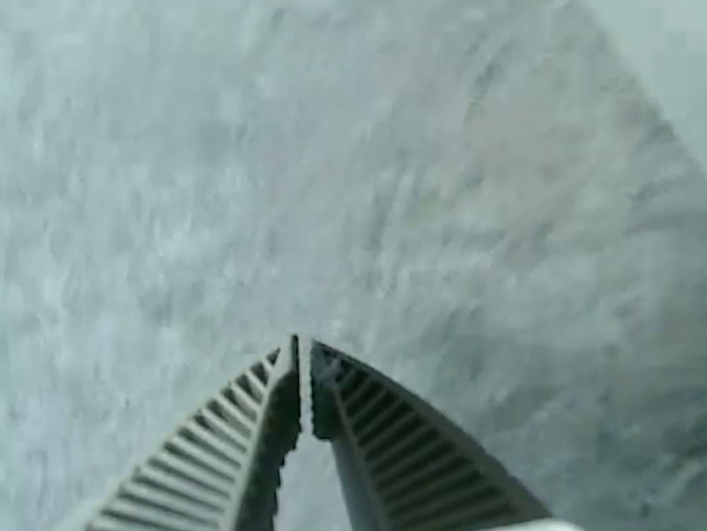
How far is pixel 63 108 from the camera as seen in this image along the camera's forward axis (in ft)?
0.758

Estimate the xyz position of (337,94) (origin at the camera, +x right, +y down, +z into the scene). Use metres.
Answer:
(-0.005, -0.056, 0.203)

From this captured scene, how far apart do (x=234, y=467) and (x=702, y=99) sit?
15.8 centimetres

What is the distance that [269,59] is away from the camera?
21.4 centimetres

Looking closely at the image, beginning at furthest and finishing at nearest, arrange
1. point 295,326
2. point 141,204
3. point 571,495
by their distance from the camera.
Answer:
1. point 141,204
2. point 295,326
3. point 571,495

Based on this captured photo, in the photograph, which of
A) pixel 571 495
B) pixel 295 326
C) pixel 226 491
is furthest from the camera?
pixel 295 326

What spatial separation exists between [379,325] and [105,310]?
0.090m

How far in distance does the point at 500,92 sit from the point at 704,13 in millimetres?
61

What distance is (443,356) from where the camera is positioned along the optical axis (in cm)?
17.1

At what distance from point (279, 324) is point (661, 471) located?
106 millimetres

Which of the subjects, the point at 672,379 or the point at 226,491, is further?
the point at 672,379

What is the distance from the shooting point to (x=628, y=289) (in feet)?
0.539

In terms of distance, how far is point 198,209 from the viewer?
0.669 feet

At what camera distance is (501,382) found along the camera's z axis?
0.166 metres

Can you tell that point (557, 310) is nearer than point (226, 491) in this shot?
No

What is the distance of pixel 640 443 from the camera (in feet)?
0.504

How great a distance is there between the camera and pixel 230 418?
4.19 inches

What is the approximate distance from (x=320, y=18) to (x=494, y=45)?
60 mm

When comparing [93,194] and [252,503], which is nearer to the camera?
[252,503]

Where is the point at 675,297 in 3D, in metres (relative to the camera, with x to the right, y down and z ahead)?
(0.082, 0.008, 0.161)

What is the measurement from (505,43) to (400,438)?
138 millimetres

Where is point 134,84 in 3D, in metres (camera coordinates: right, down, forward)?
(-0.079, -0.065, 0.226)

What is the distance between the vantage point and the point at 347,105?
0.201 meters
